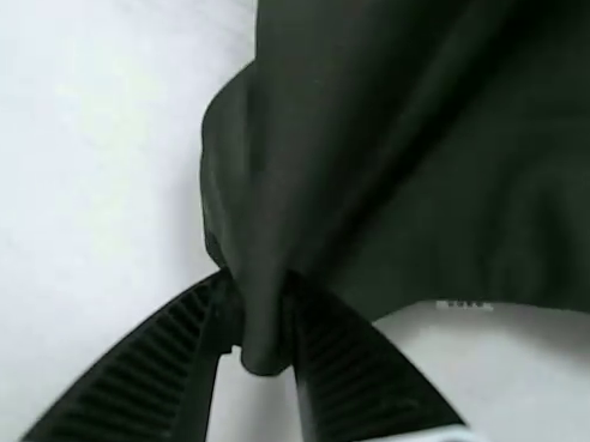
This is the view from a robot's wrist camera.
1. How far back from the lens is pixel (182, 416) in centimeters? Roughly is fine. Digits only.
9
2. How far back from the lens is pixel (582, 431) in centimeters? Roughly is fine. Digits only.
13
3. How far back from the lens is pixel (218, 13) in centimeters? Roughly is fine. Digits only.
16
4. How far back from the lens is pixel (59, 291) in centimeters? Roughly is fine. Digits only.
16
